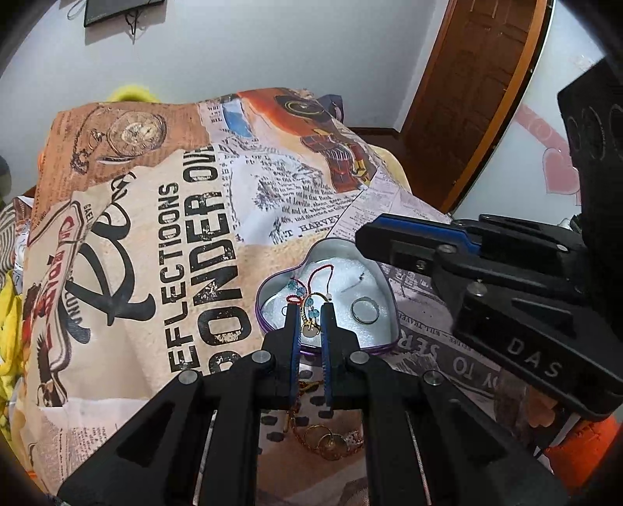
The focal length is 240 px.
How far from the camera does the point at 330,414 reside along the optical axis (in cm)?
13.6

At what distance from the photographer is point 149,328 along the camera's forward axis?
0.475 feet

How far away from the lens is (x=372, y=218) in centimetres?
26.7

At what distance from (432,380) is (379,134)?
7.377 ft

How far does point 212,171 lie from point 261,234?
4.30 inches

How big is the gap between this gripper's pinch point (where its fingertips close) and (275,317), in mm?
37

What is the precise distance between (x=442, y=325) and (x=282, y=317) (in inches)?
5.53

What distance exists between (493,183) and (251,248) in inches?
47.62

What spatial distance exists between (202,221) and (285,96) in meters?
0.538

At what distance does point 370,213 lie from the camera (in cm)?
27.4

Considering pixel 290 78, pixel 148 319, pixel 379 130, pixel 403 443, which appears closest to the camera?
pixel 403 443

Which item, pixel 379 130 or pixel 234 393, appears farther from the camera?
pixel 379 130

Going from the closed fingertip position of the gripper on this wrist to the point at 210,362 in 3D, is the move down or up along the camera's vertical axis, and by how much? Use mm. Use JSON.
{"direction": "down", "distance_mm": 44}

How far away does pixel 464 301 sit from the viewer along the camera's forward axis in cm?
6.2

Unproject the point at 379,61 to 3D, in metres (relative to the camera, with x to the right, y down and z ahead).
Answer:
(0.485, -1.381, 1.288)

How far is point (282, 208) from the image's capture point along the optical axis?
246mm

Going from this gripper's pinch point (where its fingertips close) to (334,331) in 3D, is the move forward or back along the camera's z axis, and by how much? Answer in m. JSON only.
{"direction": "back", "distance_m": 0.033}

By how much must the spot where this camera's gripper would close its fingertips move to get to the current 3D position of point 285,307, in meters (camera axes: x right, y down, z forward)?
(-0.019, 0.005, 0.033)

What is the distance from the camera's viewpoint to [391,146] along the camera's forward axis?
1858 millimetres

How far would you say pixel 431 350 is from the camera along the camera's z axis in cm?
16.7

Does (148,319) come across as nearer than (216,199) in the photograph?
Yes

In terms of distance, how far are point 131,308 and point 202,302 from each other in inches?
2.57

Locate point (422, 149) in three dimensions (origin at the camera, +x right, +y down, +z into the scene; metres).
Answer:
(0.945, -0.873, 1.769)

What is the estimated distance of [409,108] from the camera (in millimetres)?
1714

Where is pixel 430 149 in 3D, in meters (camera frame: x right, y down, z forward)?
(0.988, -0.847, 1.699)

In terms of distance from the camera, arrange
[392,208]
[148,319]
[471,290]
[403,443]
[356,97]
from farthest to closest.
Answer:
[356,97]
[392,208]
[148,319]
[471,290]
[403,443]

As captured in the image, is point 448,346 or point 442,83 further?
point 442,83
